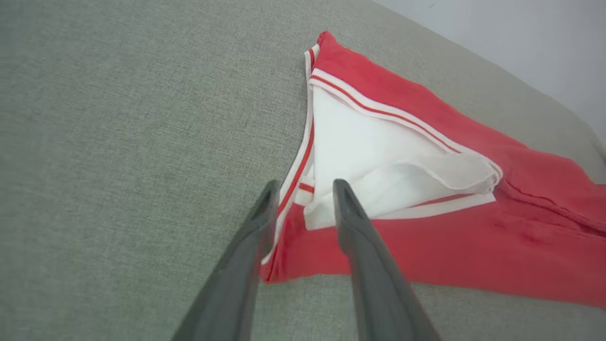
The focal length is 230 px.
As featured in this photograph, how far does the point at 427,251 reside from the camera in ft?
0.521

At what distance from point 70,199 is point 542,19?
0.824 metres

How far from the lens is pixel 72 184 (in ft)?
0.385

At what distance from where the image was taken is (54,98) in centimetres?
12.7

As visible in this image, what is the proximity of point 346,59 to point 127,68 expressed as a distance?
6.31 inches

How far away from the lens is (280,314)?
0.127 meters

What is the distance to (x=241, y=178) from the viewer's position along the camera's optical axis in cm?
14.5

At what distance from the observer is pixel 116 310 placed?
109mm

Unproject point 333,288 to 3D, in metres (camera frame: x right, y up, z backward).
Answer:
(0.018, -0.066, -0.139)

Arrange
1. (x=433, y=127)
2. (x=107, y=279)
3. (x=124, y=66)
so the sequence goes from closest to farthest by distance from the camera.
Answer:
(x=107, y=279) → (x=124, y=66) → (x=433, y=127)

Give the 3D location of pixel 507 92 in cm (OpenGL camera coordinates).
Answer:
(30.1, 13.2, -32.7)

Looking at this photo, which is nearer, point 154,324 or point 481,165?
point 154,324

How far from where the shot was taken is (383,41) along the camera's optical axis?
10.12 inches

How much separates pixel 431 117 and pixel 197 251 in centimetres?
20.4

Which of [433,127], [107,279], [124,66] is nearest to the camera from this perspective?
[107,279]

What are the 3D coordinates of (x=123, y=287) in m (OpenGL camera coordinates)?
(-0.091, -0.054, -0.112)

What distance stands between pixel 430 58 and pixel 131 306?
0.368 m

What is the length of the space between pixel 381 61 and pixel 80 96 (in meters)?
0.248

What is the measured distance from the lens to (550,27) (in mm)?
475

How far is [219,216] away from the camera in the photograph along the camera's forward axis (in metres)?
0.135

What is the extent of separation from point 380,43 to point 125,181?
271mm

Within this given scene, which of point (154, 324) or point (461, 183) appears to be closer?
point (154, 324)

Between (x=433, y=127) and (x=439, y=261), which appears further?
(x=433, y=127)
